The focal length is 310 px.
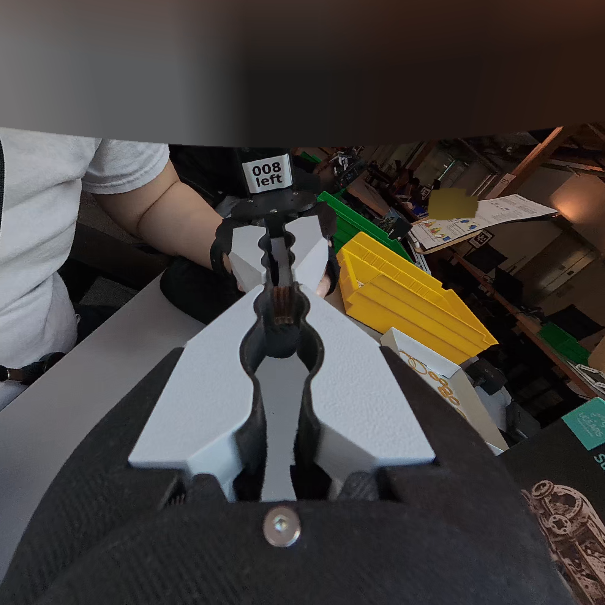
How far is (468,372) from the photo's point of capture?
687 millimetres

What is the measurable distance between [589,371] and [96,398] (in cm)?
242.5

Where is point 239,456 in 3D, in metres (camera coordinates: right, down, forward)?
(-0.015, 0.036, 0.069)

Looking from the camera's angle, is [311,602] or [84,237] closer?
[311,602]

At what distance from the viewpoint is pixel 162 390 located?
0.077 meters

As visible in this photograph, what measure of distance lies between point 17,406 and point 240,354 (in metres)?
0.190

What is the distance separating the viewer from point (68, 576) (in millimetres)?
41

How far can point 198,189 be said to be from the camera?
39.37 inches

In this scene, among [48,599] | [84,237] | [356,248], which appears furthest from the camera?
[356,248]

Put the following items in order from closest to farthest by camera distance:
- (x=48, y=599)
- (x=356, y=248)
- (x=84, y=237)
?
(x=48, y=599)
(x=84, y=237)
(x=356, y=248)

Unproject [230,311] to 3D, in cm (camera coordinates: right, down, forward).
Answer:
(-2.7, 0.4, 11.0)

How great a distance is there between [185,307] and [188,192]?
0.567 feet

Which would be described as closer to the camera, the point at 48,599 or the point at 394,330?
the point at 48,599

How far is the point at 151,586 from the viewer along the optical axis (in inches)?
1.62

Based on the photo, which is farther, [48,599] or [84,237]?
[84,237]

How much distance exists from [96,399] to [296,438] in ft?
0.556

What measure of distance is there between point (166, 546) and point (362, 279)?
0.709 meters

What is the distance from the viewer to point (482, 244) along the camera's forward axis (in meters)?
4.876

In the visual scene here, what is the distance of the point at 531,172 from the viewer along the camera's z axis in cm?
480.4

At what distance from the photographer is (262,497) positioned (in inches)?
8.83

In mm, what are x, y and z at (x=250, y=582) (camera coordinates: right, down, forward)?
(-8, 41, 42)

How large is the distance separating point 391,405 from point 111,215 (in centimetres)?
42.9

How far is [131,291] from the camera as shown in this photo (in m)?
1.276
